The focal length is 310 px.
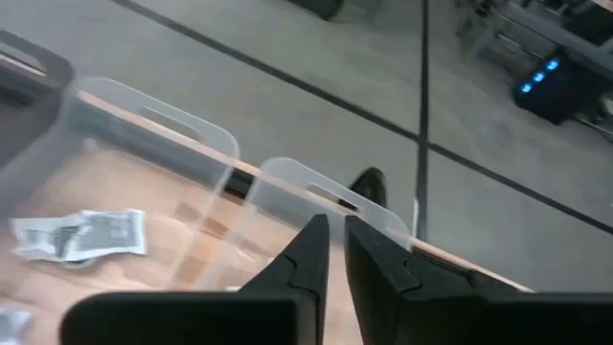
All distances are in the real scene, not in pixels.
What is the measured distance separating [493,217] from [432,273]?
1.660m

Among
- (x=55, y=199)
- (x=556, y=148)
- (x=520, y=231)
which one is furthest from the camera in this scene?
(x=556, y=148)

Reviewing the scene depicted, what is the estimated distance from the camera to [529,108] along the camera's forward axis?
2231 millimetres

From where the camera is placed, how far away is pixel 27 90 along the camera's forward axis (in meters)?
0.279

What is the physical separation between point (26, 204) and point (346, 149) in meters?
1.234

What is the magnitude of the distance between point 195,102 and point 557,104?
2.361 m

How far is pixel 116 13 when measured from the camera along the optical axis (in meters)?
1.425

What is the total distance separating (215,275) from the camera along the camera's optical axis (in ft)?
0.881

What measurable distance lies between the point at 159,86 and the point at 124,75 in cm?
14.0

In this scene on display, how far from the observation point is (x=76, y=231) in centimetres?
23.6

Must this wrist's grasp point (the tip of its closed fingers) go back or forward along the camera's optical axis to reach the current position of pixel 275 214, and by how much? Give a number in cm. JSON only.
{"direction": "forward", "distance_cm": 18.5}

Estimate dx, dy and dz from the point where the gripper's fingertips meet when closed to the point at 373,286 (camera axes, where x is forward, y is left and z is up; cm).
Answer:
(-3.5, -0.5, -0.8)

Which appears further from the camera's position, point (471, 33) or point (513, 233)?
point (471, 33)

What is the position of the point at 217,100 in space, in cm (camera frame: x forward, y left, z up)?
(132.2, 37.7, 31.7)

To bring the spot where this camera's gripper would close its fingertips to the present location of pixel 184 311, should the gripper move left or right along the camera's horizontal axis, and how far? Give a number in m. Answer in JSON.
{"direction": "left", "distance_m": 0.024}

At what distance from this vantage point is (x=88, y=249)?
0.762 ft

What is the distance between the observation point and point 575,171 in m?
1.983

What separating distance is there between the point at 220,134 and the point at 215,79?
4.105 feet

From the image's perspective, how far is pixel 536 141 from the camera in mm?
2033

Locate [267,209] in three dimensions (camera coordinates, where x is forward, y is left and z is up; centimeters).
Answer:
(29.4, 3.6, -3.3)

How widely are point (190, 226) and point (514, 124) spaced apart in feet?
7.717

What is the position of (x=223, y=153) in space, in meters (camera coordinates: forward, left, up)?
(0.266, 0.071, 0.018)

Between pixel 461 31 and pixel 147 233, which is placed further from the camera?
pixel 461 31

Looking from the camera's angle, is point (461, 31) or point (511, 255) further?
point (461, 31)

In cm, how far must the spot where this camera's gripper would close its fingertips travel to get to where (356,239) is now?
2.3

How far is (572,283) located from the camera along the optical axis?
4.598 feet

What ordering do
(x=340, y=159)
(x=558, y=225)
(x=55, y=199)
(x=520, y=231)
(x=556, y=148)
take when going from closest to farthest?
(x=55, y=199), (x=340, y=159), (x=520, y=231), (x=558, y=225), (x=556, y=148)
